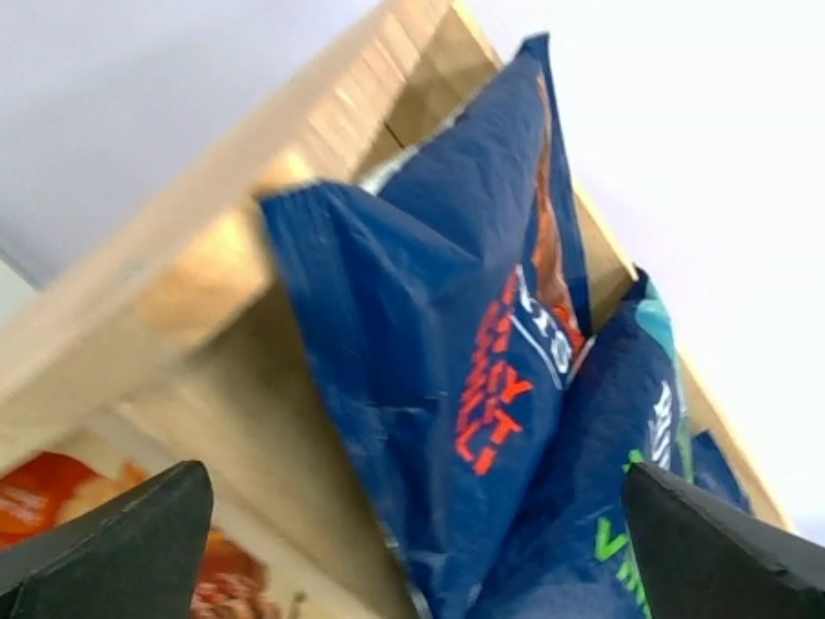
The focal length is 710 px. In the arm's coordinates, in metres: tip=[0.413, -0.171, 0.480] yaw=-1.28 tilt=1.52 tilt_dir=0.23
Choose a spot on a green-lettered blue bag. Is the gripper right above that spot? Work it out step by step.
Green-lettered blue bag: pixel (601, 552)
Spot straight below the gripper: (267, 543)
Error right in the picture ≈ 0.101 m
Error up in the picture ≈ 0.021 m
Picture right, in the arm's axes = (cos(yaw), sin(yaw)) = (cos(-1.28), sin(-1.28)) = (0.287, -0.958)
Picture up, in the arm's axes = (-sin(yaw), cos(yaw)) = (0.958, 0.287)
Move = error right · picture right + error up · picture up = 0.101 · (0.287, -0.958) + 0.021 · (0.958, 0.287) = (0.049, -0.091) m
Goal = tip + move = (0.413, -0.171) + (0.049, -0.091) = (0.462, -0.262) m
Length of the move = √(0.049² + (-0.091)²) = 0.103 m
Lined up (within 0.02 m)? 0.103 ≥ 0.02, so no
